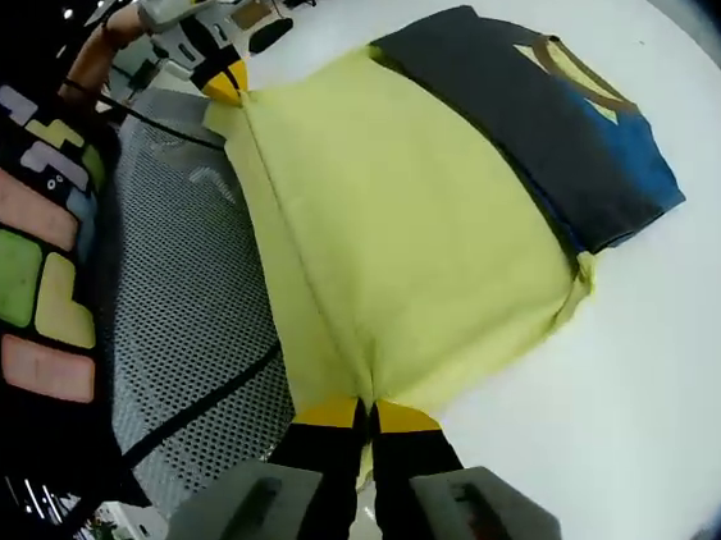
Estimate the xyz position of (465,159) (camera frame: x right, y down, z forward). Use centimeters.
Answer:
(7.6, -8.1, 17.5)

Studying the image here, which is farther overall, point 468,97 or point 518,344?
point 468,97

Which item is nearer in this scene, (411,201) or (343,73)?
(411,201)

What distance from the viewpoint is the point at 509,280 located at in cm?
14.2

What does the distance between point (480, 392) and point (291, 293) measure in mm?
136

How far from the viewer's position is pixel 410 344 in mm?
128

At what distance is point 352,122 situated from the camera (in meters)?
0.199

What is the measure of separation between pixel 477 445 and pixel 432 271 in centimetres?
12.8

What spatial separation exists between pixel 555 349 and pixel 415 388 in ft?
0.355

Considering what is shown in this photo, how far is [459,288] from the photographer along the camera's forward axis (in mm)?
142

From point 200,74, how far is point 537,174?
30.0 cm

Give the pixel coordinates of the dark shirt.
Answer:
(539, 123)

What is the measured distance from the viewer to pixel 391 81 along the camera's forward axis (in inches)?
8.69

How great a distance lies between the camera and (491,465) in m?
0.140

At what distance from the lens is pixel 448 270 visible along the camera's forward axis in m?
0.147

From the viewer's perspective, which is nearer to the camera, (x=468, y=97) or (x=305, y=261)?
(x=305, y=261)

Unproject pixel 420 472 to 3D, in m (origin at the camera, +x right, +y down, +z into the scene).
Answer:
(0.017, 0.057, 0.059)

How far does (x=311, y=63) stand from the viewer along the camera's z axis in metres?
0.288
